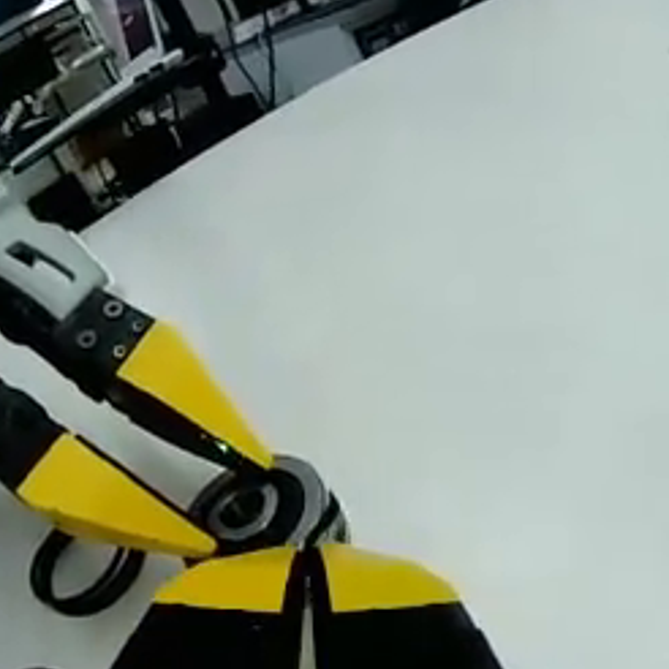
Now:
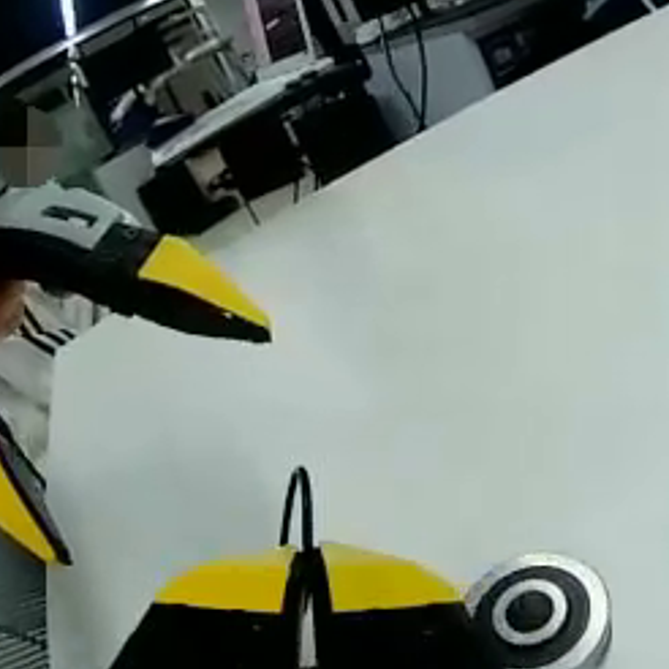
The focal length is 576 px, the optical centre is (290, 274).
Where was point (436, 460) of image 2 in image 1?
hidden
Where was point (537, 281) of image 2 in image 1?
[334, 237]
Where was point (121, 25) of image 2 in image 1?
[10, 36]
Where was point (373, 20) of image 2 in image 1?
[254, 17]
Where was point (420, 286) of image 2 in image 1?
[229, 254]
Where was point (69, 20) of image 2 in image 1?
out of view
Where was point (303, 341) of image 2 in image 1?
hidden
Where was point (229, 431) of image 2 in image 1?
[46, 401]
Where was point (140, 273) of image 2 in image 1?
moved
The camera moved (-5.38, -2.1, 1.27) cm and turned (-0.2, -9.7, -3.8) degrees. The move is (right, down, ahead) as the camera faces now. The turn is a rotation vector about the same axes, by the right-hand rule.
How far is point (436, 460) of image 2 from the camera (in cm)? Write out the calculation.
In image 1: hidden, so can't triangulate
Depth by eye ≈ 20.8 cm
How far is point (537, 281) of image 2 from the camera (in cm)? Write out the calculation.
In image 1: (334, 237)
Lens distortion: too large to triangulate
Depth by eye ≈ 28.2 cm
